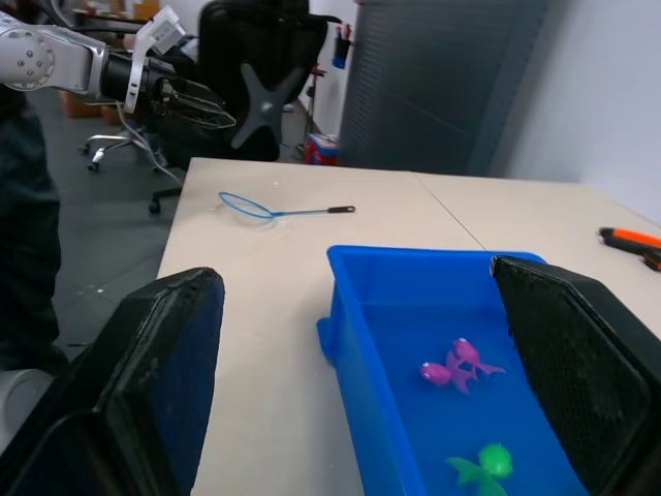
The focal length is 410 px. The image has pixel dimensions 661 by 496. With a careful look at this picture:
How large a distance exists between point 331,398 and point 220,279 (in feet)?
0.70

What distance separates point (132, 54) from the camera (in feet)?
1.35

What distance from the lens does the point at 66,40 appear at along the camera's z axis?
373 millimetres

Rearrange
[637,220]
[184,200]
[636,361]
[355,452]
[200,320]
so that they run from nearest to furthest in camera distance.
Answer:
[636,361] < [200,320] < [355,452] < [184,200] < [637,220]

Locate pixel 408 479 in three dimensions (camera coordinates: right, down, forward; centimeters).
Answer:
(3.2, 9.7, 16.5)

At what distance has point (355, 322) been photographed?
0.24 m

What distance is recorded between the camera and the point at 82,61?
38.6 cm

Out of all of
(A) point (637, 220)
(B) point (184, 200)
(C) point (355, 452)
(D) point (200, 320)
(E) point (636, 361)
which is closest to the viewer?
(E) point (636, 361)

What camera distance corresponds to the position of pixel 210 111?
477mm

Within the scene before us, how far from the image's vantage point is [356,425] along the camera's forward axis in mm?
250

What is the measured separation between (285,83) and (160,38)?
84.9 cm

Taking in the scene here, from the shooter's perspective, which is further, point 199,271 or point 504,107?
point 504,107

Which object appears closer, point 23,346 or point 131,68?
point 131,68

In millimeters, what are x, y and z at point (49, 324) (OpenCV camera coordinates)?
(-608, 174, 858)

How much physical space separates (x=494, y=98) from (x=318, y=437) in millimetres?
867

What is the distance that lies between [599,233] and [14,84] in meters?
0.74

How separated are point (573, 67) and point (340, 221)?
2.133 feet

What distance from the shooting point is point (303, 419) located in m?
0.27

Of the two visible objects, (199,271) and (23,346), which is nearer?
(199,271)

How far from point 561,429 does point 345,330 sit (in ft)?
0.68

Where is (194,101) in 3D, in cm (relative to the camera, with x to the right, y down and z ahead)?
(-15.6, -16.3, 45.9)

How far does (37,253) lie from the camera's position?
79.2cm

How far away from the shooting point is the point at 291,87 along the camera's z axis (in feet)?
4.09
